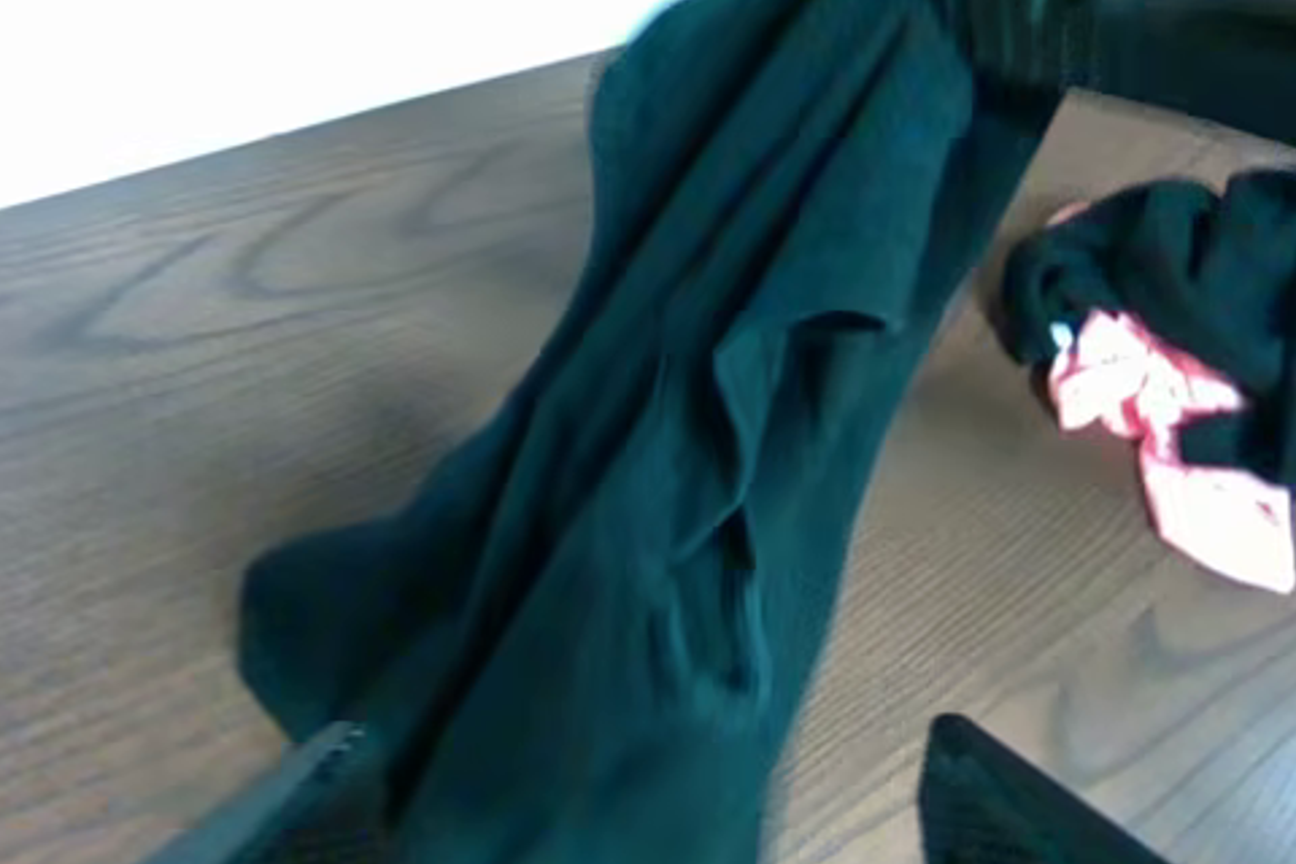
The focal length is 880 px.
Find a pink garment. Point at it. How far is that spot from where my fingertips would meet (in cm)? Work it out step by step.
Where the fingertips would meet: at (624, 762), depth ≈ 9.5 cm
Pink garment: at (1132, 384), depth ≈ 54.8 cm
Forward = object depth - fingertip depth = 54.8 - 9.5 = 45.3 cm
Right of the fingertips ≈ 31.5 cm
Down from the fingertips ≈ -7.6 cm
Total distance = sqrt(forward^2 + right^2 + down^2) = sqrt(45.3^2 + 31.5^2 + (-7.6)^2) = 55.7 cm
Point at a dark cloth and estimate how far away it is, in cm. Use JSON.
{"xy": [1264, 276], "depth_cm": 51.3}
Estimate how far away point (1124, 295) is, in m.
0.543
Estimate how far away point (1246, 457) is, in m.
0.527
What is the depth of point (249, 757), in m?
0.368
